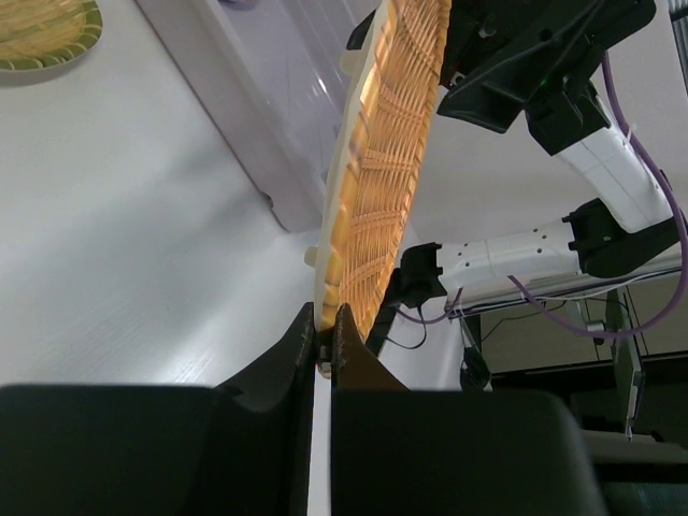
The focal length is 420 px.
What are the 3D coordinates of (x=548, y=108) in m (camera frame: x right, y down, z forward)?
(0.184, -0.138, 0.376)

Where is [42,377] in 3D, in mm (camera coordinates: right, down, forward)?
(-233, 90, 323)

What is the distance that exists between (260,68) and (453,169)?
43.6 cm

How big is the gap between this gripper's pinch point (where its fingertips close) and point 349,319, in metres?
0.027

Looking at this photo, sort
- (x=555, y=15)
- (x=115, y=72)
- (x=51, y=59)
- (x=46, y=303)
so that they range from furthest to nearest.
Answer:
(x=115, y=72) > (x=51, y=59) > (x=46, y=303) > (x=555, y=15)

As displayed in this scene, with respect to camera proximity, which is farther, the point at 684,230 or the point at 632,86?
the point at 632,86

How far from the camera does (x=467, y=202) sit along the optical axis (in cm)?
91.2

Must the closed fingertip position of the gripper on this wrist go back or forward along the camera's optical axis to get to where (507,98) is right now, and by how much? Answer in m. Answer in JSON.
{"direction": "forward", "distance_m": 0.135}

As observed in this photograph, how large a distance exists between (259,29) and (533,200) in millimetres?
613

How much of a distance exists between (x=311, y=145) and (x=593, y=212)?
1.461ft

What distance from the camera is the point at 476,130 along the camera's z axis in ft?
2.711

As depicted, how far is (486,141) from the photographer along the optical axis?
2.730 ft

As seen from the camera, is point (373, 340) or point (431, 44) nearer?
point (431, 44)

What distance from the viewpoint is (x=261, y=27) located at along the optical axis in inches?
27.74

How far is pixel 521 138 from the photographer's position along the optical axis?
809 mm

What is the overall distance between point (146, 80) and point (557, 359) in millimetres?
3614

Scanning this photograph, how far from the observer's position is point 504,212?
895mm

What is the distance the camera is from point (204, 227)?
0.495 metres

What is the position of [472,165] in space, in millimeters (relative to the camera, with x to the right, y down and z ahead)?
(264, -199, 866)

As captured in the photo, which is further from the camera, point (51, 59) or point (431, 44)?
point (51, 59)

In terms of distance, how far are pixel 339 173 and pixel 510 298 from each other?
905 millimetres

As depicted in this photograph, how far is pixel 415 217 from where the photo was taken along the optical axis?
0.969 m

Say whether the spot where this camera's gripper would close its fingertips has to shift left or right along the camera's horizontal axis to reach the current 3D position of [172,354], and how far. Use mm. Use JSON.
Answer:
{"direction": "left", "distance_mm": 165}

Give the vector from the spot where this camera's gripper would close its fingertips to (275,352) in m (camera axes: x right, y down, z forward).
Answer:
(-0.010, 0.004, -0.051)

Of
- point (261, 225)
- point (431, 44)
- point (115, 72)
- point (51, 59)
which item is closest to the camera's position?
point (431, 44)

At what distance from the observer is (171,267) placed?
444mm

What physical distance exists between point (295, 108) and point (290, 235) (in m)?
0.245
